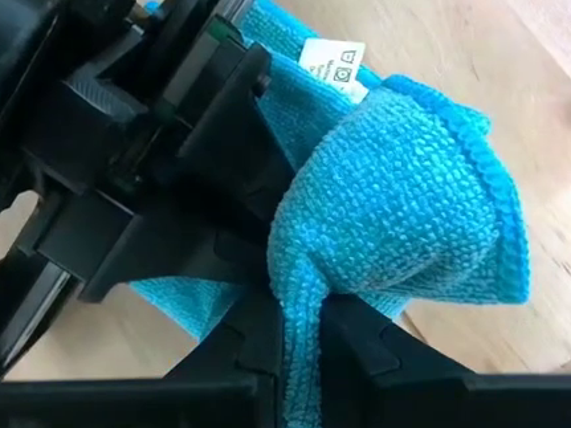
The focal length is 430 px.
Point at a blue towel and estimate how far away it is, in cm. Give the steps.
Pixel: (398, 225)
Opposite edges: (273, 226), (518, 201)
Apparent span = √((518 − 273)² + (226 − 201)²) = 246 px
Actual span ≈ 4.9 cm
Depth = focal length × actual span ÷ apparent span = 430 × 4.9 ÷ 246 = 8.6 cm
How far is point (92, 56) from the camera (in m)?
0.084
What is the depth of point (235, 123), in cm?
9.2
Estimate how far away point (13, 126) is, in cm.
8.2
